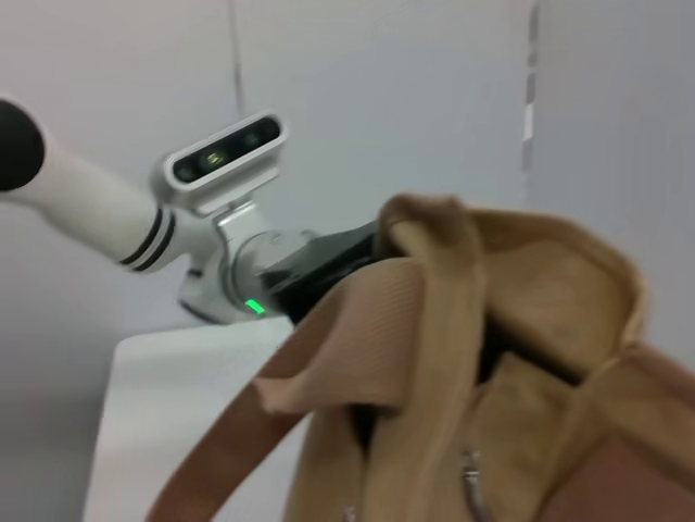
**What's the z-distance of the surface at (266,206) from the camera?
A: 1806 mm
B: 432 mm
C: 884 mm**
C

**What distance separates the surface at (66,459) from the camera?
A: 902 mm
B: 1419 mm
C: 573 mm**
A

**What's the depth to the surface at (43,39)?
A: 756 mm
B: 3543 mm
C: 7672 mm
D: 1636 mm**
A

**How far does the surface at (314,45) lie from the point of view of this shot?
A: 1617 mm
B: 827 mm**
B

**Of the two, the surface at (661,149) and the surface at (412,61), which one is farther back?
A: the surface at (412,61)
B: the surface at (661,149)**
A

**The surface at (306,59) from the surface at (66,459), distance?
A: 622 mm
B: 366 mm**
A

